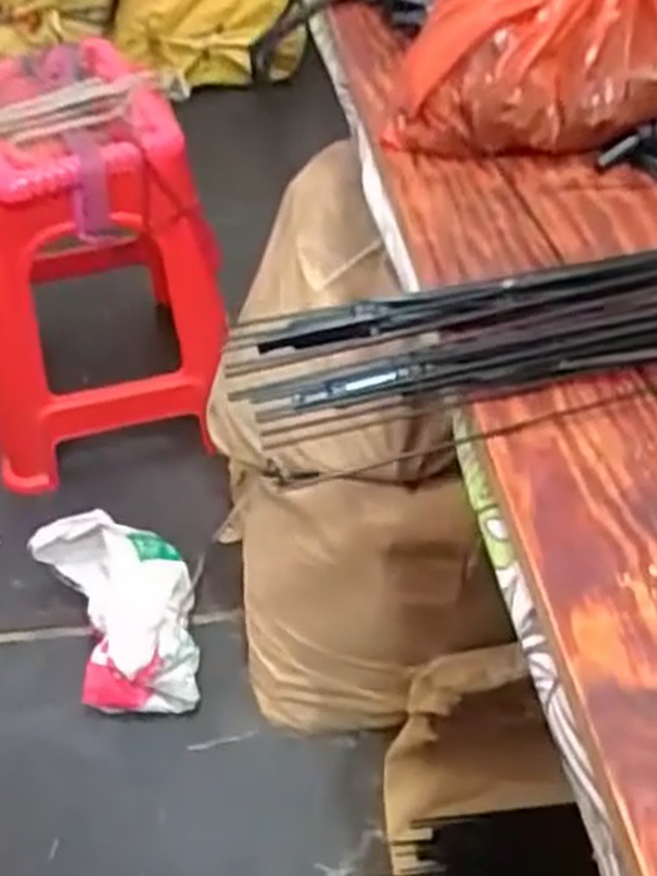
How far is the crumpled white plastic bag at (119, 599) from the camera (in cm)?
130.2
